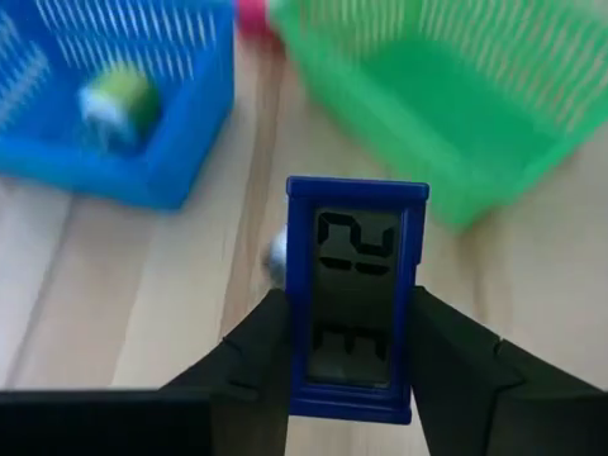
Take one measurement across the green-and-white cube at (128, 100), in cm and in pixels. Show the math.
Actual size ≈ 4.5 cm
Opposite edges: (94, 133), (151, 79)
Size in the image = √((151 − 94)² + (133 − 79)²) = 79 px
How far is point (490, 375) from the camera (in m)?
0.062
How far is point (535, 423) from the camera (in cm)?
5.1
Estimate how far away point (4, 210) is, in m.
0.223
